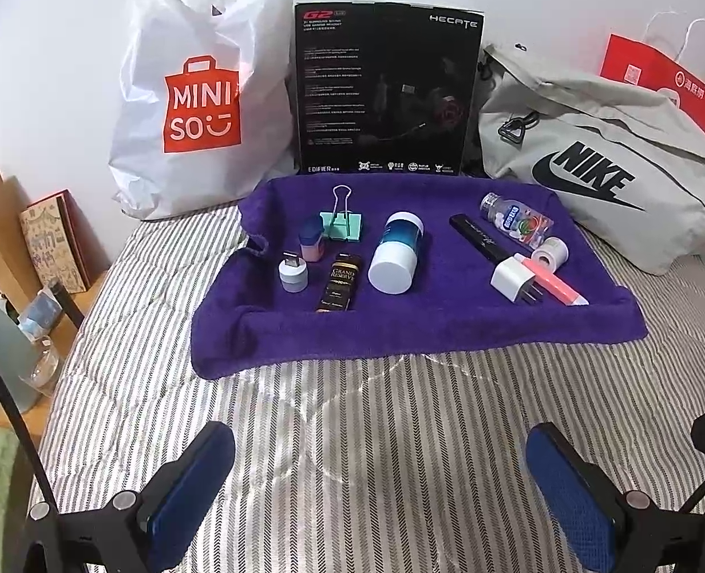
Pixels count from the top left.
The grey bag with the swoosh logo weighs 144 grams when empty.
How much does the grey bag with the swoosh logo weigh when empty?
It weighs 144 grams when empty.
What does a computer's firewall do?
Filters network traffic
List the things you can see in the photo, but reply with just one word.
Assortment
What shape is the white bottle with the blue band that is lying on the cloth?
A short, rounded cylinder
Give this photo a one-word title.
Belongings
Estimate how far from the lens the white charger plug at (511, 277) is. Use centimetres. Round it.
27
